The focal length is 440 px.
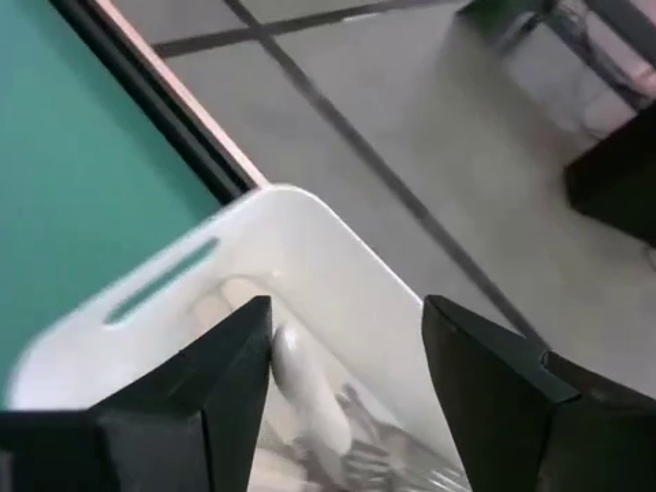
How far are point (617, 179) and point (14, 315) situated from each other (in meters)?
2.105

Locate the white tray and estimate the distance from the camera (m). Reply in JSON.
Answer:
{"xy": [290, 260], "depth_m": 0.225}

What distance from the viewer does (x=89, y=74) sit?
0.275 metres

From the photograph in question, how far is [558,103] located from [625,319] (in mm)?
1257

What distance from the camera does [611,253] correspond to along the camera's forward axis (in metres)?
1.970

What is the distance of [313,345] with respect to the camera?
0.790ft

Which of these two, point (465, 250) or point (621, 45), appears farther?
point (621, 45)

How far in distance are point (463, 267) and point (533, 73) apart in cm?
155.8

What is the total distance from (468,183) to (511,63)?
1.098 metres

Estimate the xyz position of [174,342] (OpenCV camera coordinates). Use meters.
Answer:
(-0.075, 0.047, 0.214)

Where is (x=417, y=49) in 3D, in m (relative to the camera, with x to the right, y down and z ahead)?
(0.428, -0.941, 2.128)

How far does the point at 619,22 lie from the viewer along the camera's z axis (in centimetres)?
199.0

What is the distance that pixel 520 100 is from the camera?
2288mm

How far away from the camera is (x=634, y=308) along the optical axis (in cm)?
185.1

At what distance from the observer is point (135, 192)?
251mm

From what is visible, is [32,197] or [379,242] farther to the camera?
[379,242]

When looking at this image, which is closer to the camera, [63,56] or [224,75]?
[63,56]

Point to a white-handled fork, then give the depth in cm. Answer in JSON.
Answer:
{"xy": [299, 390], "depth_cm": 9.9}

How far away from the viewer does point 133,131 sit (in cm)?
26.9
